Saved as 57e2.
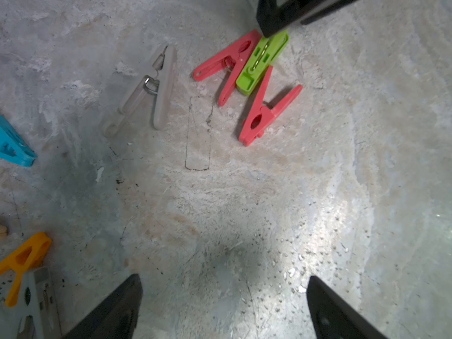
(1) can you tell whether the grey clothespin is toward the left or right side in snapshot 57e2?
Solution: left
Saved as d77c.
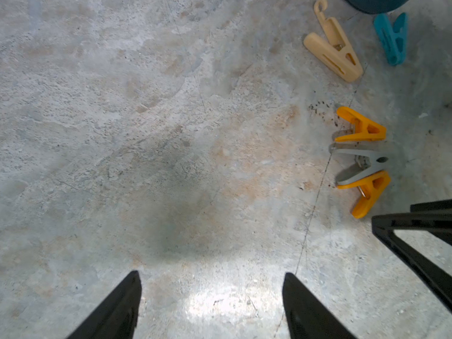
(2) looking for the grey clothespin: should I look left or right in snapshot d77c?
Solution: right
